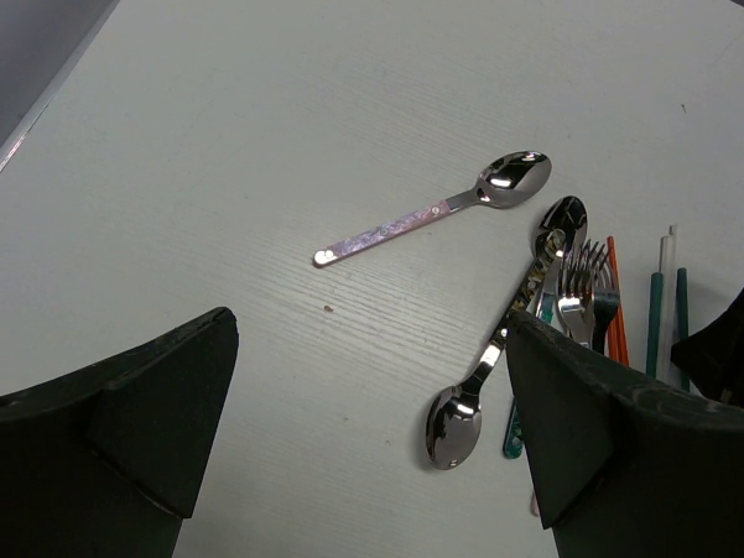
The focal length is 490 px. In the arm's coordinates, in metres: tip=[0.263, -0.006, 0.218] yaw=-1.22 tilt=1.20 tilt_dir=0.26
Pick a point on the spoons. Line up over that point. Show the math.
Spoons: pixel (514, 177)
Going straight down, the gripper lands at: (312, 374)
Error right in the picture ~ 0.149 m
Error up in the picture ~ 0.155 m
Picture right, in the arm's axes = (cos(yaw), sin(yaw)) = (cos(-1.22), sin(-1.22)) = (0.344, -0.939)
Picture up, in the arm's axes = (-sin(yaw), cos(yaw)) = (0.939, 0.344)
Move = error right * picture right + error up * picture up = 0.149 * (0.344, -0.939) + 0.155 * (0.939, 0.344) = (0.197, -0.087) m
Goal = tip + move = (0.263, -0.006) + (0.197, -0.087) = (0.460, -0.093) m
Distance to move = sqrt(0.197**2 + (-0.087)**2) = 0.215 m
Lined up already (within 0.02 m)? 0.215 >= 0.02, so no
